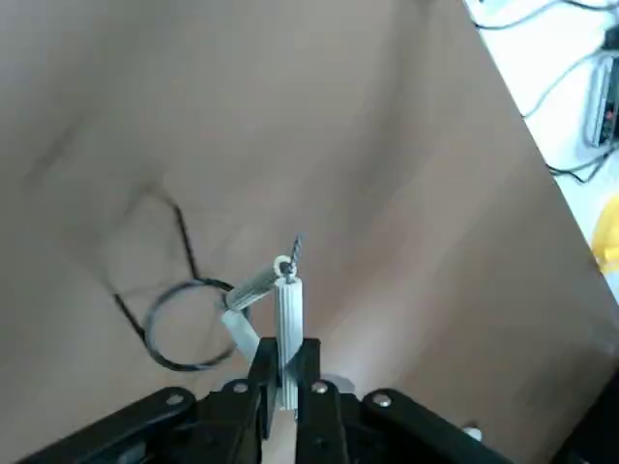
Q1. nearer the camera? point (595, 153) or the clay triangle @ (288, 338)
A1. the clay triangle @ (288, 338)

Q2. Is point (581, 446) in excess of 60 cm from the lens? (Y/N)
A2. Y

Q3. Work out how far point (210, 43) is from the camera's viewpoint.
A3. 34.8 cm

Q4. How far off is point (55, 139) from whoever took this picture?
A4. 31.8 cm

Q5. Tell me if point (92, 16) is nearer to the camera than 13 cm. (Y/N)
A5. N

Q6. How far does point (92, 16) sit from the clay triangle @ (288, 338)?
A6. 32.1 cm

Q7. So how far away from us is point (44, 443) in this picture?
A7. 39.6 cm

